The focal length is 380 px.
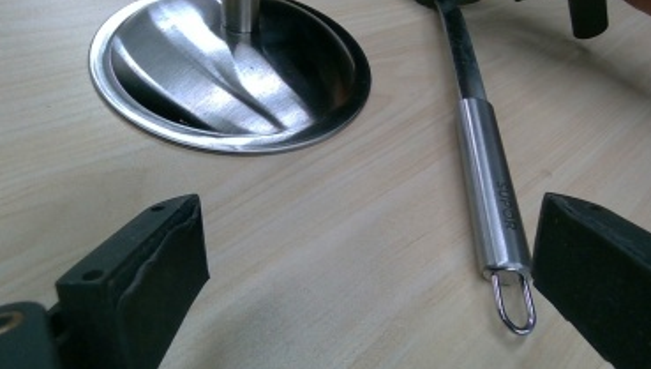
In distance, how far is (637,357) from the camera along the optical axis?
6.5 centimetres

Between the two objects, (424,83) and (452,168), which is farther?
(424,83)

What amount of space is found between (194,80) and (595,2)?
11.26 inches

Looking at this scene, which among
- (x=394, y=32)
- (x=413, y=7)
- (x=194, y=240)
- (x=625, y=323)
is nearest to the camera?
(x=625, y=323)

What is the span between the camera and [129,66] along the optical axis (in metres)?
0.188

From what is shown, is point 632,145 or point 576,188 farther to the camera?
point 632,145

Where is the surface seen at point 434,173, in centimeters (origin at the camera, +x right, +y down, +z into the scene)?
(5.4, -0.5, 18.9)

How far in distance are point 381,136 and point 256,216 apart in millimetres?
80

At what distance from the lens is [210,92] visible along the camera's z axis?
18.7cm

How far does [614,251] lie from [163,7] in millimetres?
239

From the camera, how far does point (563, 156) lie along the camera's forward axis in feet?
0.708

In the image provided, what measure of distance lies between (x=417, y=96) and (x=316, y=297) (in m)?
0.139

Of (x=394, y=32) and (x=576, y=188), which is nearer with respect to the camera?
(x=576, y=188)

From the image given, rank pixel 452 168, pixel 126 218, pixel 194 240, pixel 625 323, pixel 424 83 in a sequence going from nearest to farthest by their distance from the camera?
pixel 625 323 → pixel 194 240 → pixel 126 218 → pixel 452 168 → pixel 424 83

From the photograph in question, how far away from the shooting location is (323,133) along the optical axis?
7.39 inches

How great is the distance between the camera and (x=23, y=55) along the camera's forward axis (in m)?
0.187

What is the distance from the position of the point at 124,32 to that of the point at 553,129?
0.822ft

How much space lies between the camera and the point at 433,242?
163 millimetres

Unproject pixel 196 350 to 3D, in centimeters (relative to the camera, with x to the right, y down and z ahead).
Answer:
(-4.1, 5.3, 12.1)

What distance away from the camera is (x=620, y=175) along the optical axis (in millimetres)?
214

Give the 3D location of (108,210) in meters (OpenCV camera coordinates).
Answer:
(-0.082, 0.010, 0.145)

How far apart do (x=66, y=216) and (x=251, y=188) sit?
0.068 meters

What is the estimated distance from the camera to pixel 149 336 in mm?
70
